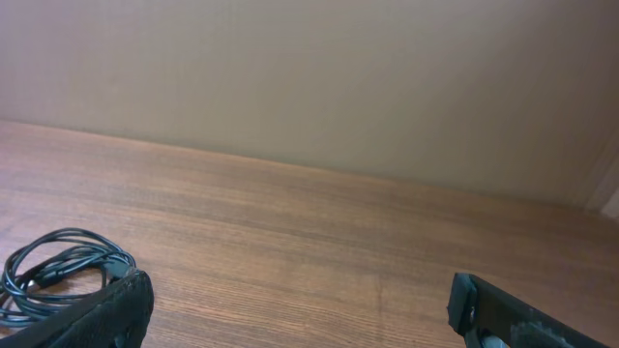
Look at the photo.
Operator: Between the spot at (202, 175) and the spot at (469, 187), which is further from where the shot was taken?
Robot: spot at (469, 187)
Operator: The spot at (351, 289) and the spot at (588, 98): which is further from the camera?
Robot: spot at (588, 98)
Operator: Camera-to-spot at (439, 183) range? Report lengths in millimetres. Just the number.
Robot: 641
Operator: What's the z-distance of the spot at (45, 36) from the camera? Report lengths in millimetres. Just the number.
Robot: 593
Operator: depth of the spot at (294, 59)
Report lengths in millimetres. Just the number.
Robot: 565
